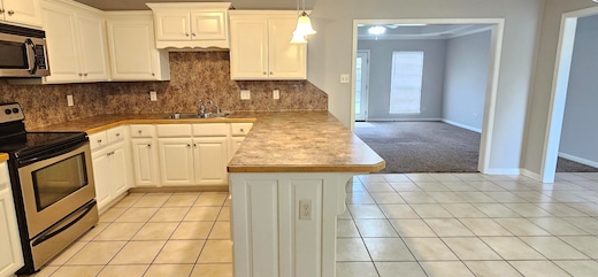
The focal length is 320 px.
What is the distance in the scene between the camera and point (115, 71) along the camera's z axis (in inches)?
136

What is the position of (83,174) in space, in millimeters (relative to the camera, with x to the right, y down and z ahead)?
(-1772, 291, 2540)

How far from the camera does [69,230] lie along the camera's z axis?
2357mm

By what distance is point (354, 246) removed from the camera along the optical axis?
8.18ft

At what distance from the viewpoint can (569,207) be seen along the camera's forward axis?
10.7 feet

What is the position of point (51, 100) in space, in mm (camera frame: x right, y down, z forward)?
(-2419, -371, 2981)

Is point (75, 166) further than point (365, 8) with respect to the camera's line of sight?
No

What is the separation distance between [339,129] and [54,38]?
2.58 meters

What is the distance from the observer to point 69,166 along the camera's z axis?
238 cm

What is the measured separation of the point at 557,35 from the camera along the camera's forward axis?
3675 millimetres

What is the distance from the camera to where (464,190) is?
3.70 metres

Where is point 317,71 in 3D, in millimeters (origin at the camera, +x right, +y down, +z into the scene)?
(229, -828, 3879)

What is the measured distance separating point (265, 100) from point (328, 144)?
6.47 ft

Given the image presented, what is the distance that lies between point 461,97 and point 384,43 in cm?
242

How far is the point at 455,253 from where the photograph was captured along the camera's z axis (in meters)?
2.42

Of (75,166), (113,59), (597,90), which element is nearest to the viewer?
(75,166)

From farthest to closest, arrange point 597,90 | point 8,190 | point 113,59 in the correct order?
point 597,90
point 113,59
point 8,190

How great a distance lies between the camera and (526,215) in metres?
3.07

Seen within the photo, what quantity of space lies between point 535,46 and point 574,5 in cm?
57

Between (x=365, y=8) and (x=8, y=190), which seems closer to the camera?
(x=8, y=190)

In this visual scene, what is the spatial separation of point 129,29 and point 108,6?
0.56 metres

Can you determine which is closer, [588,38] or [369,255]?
[369,255]

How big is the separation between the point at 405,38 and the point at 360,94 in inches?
74.7
